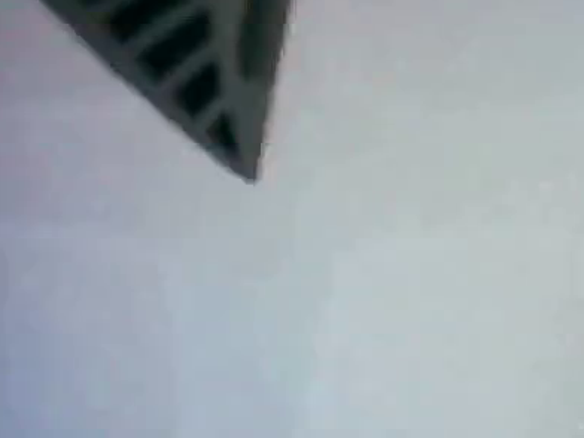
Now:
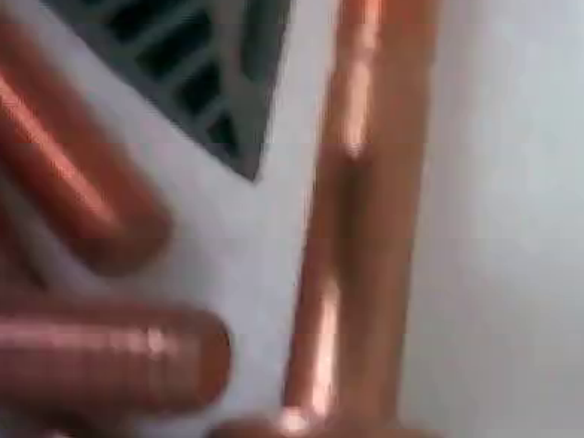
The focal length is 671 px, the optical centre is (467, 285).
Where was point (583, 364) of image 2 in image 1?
[515, 40]
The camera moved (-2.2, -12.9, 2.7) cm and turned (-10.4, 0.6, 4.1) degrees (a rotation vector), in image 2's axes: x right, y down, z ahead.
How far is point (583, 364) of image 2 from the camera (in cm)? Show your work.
Match in image 1: (515, 40)
Lens distortion: small
Corrected for the turn = (515, 40) rotated by (10.4, -0.6, -4.1) degrees = (488, -112)
Parallax in y = -112 − 364 = -476 px
Pixels from centre = -112 − 285 = -397 px
Depth = (focal length × move down − pixels from centre × move ahead) / parallax = (671 × (-12.9) − (-397) × 2.7) / (-476) = (-8655.9 − (-1071.9)) / (-476) = -7584 / (-476) = 15.9 cm
